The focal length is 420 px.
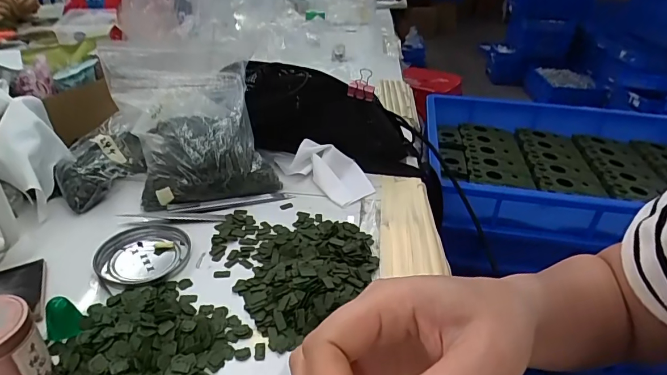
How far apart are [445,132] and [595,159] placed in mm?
260

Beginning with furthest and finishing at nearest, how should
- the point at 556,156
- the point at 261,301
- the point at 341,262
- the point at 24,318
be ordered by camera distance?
the point at 556,156
the point at 341,262
the point at 261,301
the point at 24,318

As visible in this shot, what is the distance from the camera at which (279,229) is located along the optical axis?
43.1 centimetres

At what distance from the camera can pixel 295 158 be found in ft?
1.753

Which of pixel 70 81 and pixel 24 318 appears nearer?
pixel 24 318

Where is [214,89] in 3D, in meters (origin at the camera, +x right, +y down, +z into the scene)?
(-0.138, -0.113, 0.489)

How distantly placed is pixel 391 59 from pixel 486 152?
15.59 inches

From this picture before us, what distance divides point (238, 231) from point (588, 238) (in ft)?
1.496

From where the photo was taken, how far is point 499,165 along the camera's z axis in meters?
0.726

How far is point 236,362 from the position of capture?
0.302m

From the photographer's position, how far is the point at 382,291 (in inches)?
7.48

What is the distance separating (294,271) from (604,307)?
23.7 cm

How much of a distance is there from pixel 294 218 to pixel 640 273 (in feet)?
0.983

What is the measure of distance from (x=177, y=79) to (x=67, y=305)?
27.3 centimetres

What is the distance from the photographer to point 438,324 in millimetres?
188

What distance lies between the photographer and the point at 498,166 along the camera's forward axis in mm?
717

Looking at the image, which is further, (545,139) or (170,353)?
(545,139)

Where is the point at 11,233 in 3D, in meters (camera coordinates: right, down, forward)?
(-0.262, 0.038, 0.345)

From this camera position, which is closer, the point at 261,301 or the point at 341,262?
the point at 261,301

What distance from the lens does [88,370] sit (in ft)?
0.899

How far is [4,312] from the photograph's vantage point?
0.821 ft

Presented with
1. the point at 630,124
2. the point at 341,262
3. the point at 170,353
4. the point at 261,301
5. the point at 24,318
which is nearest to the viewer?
the point at 24,318

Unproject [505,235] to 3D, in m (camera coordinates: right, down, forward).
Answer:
(0.236, 0.066, 0.583)
